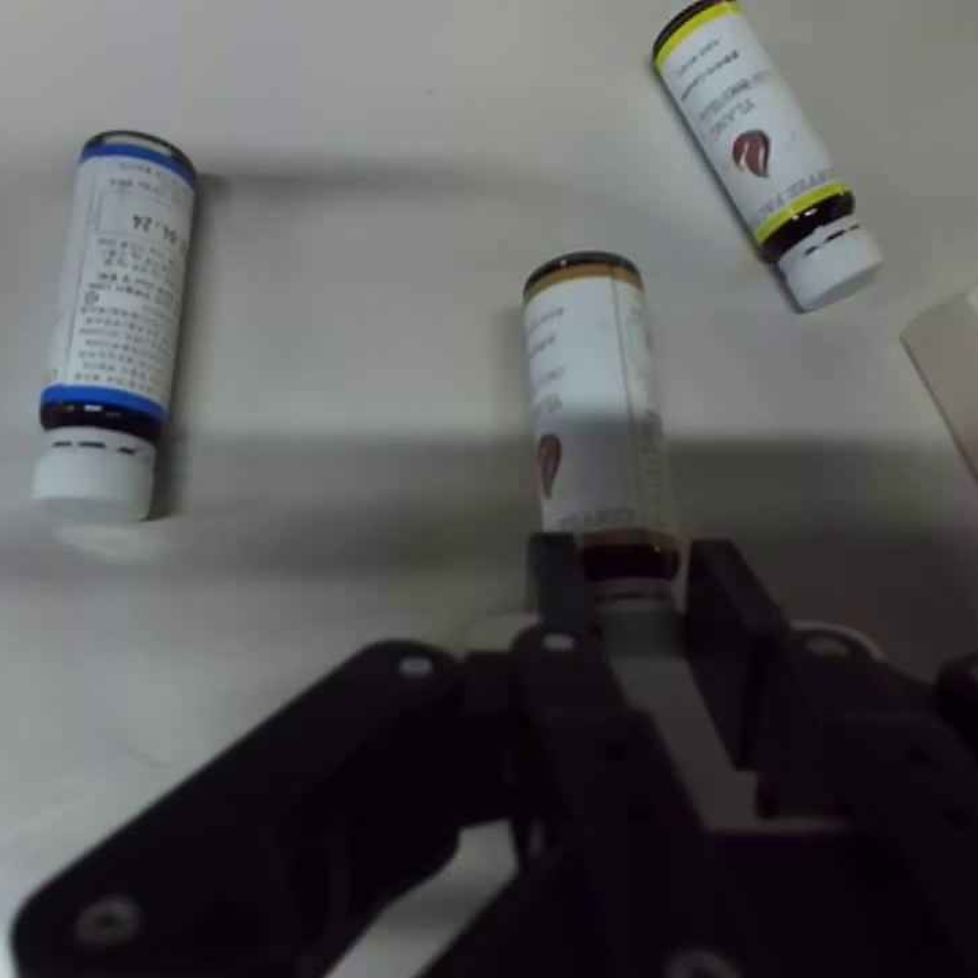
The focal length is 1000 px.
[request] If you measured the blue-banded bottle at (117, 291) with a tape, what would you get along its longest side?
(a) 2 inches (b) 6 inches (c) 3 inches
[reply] c
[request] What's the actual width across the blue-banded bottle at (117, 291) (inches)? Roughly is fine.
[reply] 1 inch.
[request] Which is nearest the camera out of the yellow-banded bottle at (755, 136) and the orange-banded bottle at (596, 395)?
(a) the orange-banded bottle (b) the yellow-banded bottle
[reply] a
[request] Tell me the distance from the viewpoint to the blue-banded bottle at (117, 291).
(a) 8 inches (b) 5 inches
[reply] a
